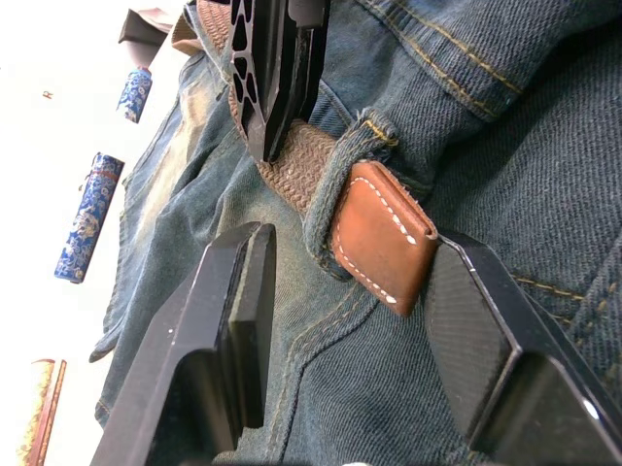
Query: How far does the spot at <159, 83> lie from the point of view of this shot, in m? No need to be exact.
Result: 0.65 m.
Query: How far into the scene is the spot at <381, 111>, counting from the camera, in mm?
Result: 113 mm.
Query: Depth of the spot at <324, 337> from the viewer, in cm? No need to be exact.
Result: 13 cm.
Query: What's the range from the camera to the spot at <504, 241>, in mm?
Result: 91 mm.
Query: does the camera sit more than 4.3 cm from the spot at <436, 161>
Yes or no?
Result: Yes.
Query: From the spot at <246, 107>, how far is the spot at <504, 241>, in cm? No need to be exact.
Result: 11 cm.
